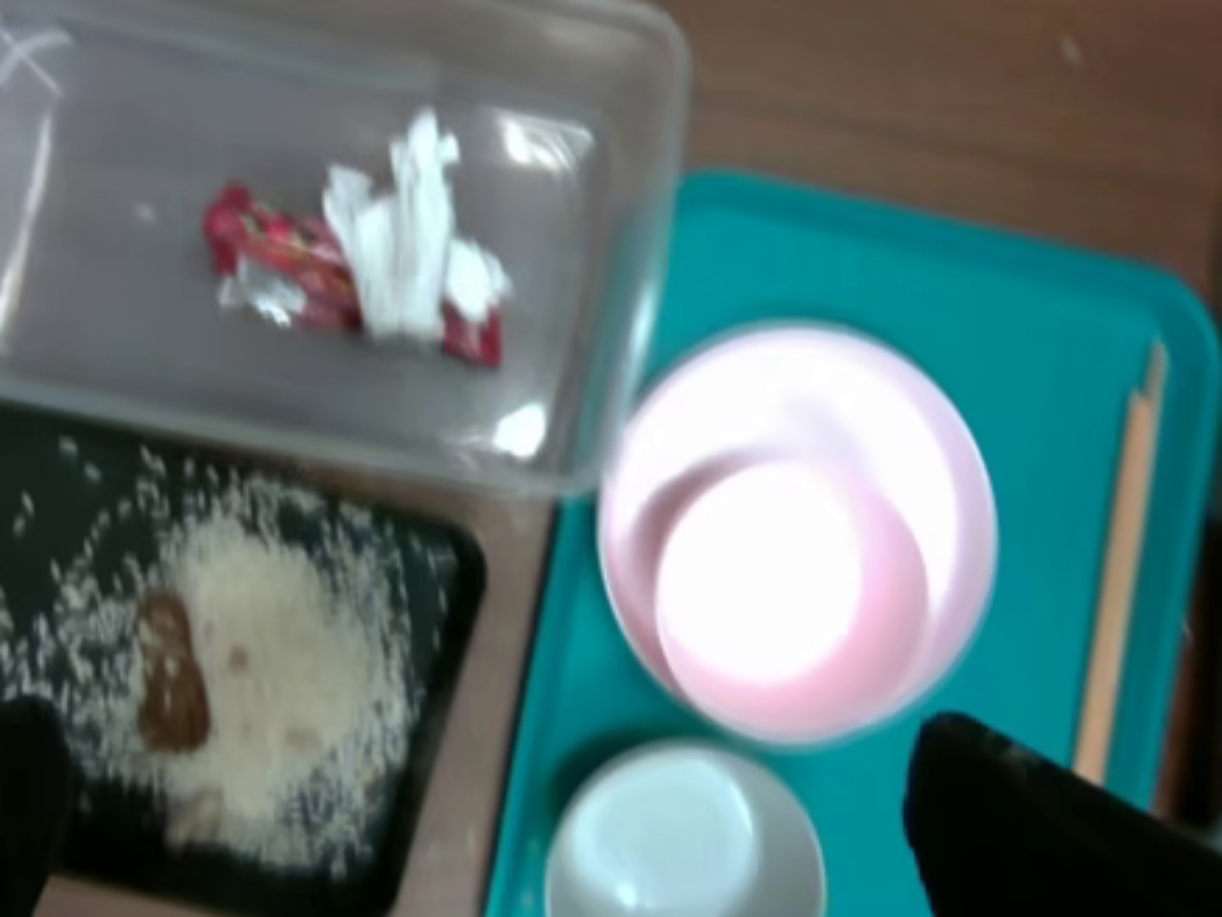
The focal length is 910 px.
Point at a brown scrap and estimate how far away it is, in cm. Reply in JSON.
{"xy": [169, 697], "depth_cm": 39.5}
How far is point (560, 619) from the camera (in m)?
0.423
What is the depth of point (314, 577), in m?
0.416
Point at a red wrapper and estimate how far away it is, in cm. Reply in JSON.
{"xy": [267, 250], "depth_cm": 39.0}
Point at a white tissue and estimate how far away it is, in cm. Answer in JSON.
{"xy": [406, 227], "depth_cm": 36.7}
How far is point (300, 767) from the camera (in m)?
0.413
